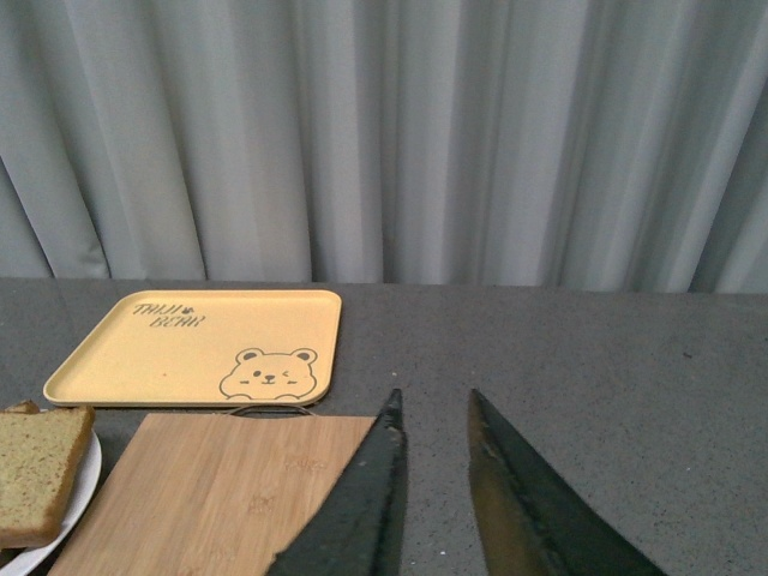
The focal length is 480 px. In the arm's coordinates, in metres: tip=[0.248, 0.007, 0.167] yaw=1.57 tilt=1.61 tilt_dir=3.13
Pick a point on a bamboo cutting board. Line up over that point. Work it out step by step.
Bamboo cutting board: pixel (209, 492)
Where the gripper would land: below the picture
Error right in the picture ~ -0.161 m
Error up in the picture ~ 0.195 m
Picture right, in the arm's axes = (cos(yaw), sin(yaw)) = (cos(1.57), sin(1.57)) = (0.001, 1.000)
Picture up, in the arm's axes = (-sin(yaw), cos(yaw)) = (-1.000, 0.001)
Move = error right * picture right + error up * picture up = -0.161 * (0.001, 1.000) + 0.195 * (-1.000, 0.001) = (-0.195, -0.161) m
Target = tip + move = (0.248, 0.007) + (-0.195, -0.161) = (0.053, -0.154) m
Length of the move = sqrt((-0.195)**2 + (-0.161)**2) = 0.253 m
Already lined up (within 0.02 m)? 0.253 >= 0.02, so no
